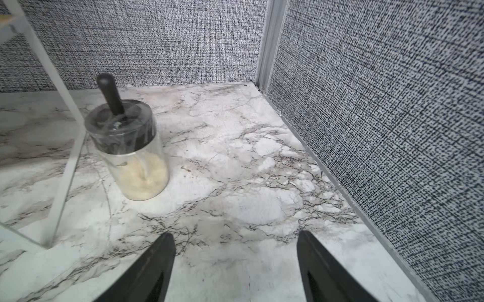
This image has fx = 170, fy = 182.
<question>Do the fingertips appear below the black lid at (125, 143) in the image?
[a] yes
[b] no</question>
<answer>a</answer>
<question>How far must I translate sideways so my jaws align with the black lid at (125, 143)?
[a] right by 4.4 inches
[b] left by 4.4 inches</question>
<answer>b</answer>
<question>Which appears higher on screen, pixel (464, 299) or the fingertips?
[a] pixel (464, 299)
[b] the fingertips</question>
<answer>b</answer>
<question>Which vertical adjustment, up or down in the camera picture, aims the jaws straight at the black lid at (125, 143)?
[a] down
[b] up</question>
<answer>b</answer>
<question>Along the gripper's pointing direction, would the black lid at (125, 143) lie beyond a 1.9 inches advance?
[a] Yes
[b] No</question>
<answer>a</answer>
